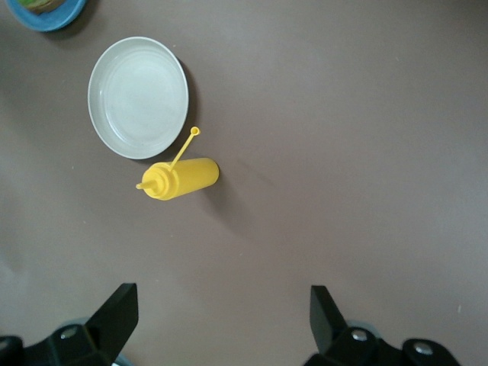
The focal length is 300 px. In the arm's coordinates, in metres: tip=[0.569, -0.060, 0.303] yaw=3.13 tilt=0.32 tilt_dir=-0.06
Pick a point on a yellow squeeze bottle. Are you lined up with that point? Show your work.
Yellow squeeze bottle: pixel (166, 181)
Going straight down, the gripper lands at: (298, 204)
Error right in the picture ≈ -0.137 m
Error up in the picture ≈ 0.045 m
Picture right, in the arm's axes = (cos(yaw), sin(yaw)) = (cos(3.13), sin(3.13)) = (-1.000, 0.012)
Picture up, in the arm's axes = (-sin(yaw), cos(yaw)) = (-0.012, -1.000)
Move = error right × picture right + error up × picture up = -0.137 × (-1.000, 0.012) + 0.045 × (-0.012, -1.000) = (0.136, -0.047) m
Goal = tip + move = (0.569, -0.060) + (0.136, -0.047) = (0.705, -0.107) m
Length of the move = √(0.136² + (-0.047)²) = 0.144 m
Lined up (within 0.02 m)? 0.144 ≥ 0.02, so no
